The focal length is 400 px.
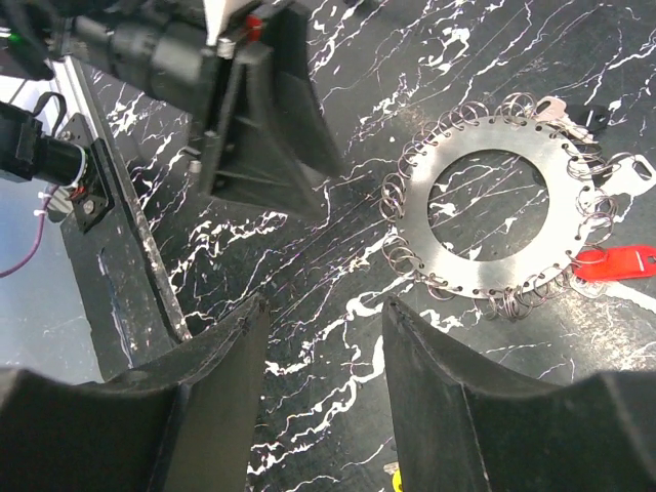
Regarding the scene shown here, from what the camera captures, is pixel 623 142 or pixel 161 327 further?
pixel 161 327

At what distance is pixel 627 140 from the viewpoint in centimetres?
26.8

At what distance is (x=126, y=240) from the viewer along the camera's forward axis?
1.695 feet

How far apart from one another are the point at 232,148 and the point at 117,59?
8.3 cm

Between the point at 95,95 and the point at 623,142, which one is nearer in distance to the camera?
the point at 623,142

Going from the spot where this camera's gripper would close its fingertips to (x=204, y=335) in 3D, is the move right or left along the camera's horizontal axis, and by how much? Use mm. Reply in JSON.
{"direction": "left", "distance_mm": 30}

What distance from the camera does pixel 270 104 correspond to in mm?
222

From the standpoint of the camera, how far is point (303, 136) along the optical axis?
0.301m

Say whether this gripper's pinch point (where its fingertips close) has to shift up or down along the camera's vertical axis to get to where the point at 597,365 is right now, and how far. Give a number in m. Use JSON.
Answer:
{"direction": "down", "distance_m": 0.054}

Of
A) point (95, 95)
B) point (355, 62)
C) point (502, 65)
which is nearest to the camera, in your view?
point (502, 65)

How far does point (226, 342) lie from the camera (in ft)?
0.312

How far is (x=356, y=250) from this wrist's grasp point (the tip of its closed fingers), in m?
0.206

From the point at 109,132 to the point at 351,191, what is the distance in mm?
412

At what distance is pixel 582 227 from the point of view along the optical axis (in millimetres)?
272

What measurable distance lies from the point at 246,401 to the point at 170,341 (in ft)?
1.248

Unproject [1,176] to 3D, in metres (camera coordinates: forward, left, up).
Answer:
(0.494, 0.407, 0.091)

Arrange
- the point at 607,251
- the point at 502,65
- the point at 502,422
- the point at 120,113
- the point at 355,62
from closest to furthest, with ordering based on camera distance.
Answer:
the point at 502,422 → the point at 607,251 → the point at 502,65 → the point at 355,62 → the point at 120,113

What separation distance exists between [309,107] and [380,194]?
0.335 ft

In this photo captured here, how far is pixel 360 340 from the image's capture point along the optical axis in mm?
337

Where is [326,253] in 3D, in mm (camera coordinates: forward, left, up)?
(366, 2, -3)

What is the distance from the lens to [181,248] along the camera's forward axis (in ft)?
1.506

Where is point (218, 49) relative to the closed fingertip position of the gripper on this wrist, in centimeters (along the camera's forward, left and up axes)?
(5.6, 5.5, 12.3)

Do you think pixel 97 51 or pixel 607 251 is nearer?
pixel 97 51

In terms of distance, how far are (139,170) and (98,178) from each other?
0.268ft

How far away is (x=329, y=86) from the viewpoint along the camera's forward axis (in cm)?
39.7

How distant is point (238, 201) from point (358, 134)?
0.150 meters

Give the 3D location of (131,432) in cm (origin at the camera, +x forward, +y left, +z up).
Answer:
(4.9, 2.4, -2.2)
